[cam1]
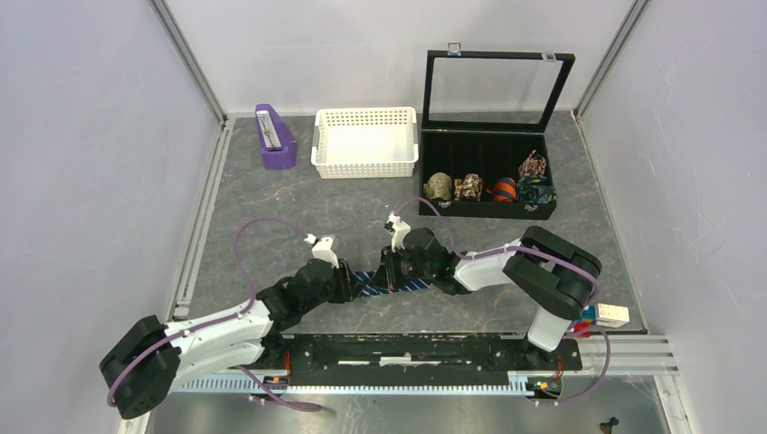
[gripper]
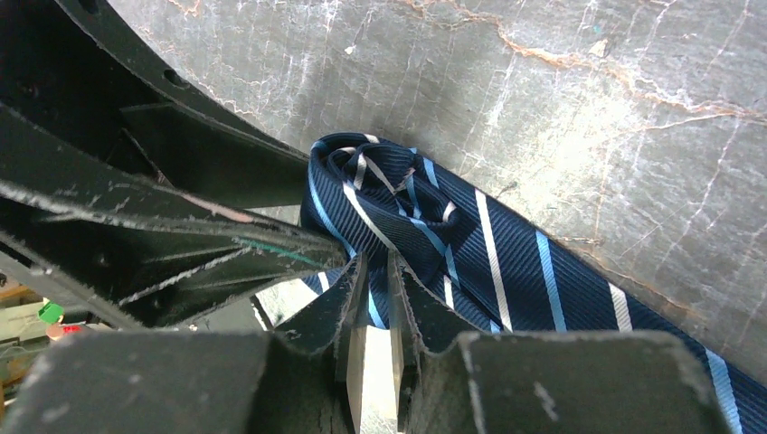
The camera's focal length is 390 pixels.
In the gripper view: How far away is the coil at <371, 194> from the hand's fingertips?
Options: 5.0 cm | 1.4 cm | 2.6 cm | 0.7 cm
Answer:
2.6 cm
